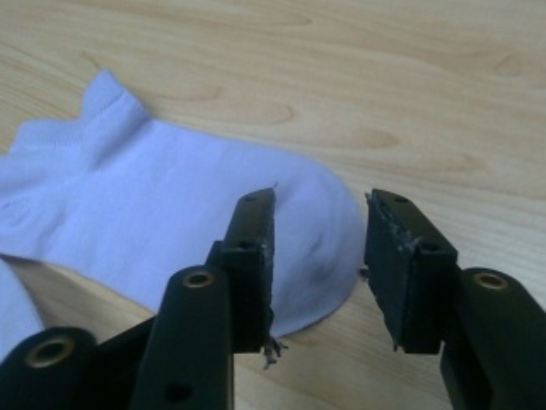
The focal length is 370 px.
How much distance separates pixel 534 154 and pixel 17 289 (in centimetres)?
22.7

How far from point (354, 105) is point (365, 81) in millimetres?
16

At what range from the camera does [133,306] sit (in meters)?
0.153

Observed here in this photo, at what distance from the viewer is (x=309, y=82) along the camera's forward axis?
187 millimetres

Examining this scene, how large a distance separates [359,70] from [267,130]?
0.057 m

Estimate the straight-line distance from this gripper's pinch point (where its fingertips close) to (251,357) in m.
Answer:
0.060

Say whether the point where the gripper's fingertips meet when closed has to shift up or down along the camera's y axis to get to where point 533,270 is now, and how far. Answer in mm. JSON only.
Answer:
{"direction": "down", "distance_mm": 18}

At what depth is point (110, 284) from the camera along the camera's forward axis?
0.159 metres

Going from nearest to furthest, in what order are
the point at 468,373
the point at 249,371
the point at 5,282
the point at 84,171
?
the point at 468,373, the point at 249,371, the point at 5,282, the point at 84,171

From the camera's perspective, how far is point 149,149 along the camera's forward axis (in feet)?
0.610

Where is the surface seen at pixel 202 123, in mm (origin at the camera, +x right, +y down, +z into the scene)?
(-35, -41, 188)

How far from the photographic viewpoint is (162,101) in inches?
7.79

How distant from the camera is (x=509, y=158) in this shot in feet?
0.504

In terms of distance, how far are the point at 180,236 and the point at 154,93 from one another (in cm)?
8.7

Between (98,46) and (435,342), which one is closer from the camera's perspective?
(435,342)

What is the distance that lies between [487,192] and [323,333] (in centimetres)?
8.8

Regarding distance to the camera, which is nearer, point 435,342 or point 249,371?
point 435,342

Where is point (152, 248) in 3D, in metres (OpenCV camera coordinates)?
(-0.052, 0.019, 0.163)

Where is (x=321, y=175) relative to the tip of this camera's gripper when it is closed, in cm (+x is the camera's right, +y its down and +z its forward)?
(0.9, -2.0, 5.1)

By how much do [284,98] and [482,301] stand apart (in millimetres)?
145

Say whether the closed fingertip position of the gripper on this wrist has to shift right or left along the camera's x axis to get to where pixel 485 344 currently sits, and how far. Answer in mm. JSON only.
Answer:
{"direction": "right", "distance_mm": 21}

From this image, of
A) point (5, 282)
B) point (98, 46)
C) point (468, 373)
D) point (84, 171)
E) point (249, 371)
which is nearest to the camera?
point (468, 373)

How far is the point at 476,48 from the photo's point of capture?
18.0cm

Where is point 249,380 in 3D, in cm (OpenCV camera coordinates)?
(-0.8, 6.3, 13.4)

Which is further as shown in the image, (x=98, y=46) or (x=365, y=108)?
(x=98, y=46)

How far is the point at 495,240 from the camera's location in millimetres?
141

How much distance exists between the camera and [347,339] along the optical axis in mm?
135
